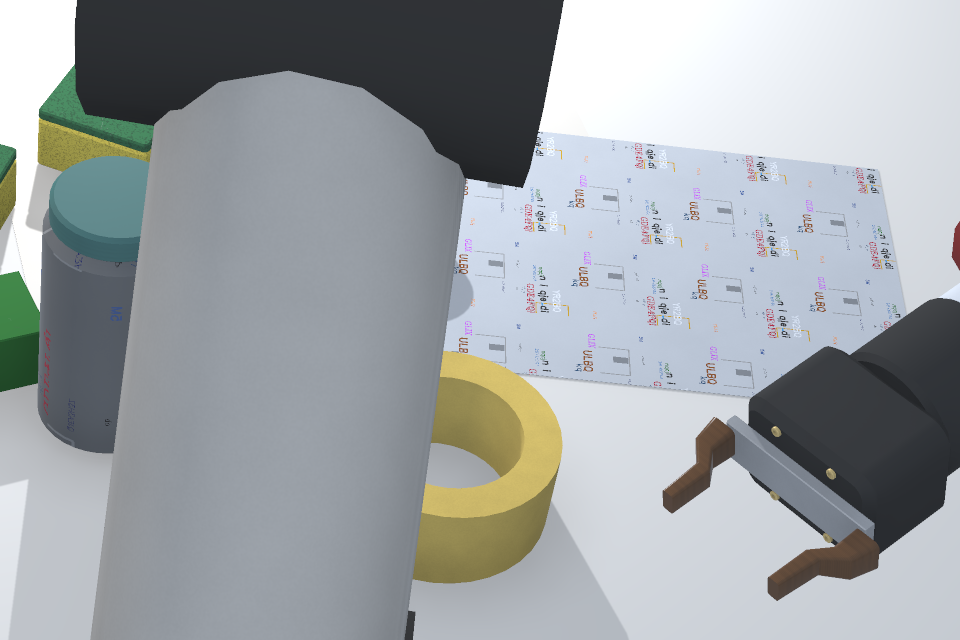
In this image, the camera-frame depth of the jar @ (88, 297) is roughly 1.1 m.
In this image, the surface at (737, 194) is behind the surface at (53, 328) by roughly 0.3 m.
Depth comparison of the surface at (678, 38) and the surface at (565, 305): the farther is the surface at (678, 38).
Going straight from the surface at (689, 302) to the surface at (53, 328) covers 0.4 m.
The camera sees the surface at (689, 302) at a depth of 1.4 m.
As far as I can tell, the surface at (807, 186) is 1.5 m from the camera.
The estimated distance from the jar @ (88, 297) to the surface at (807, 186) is 0.5 m.
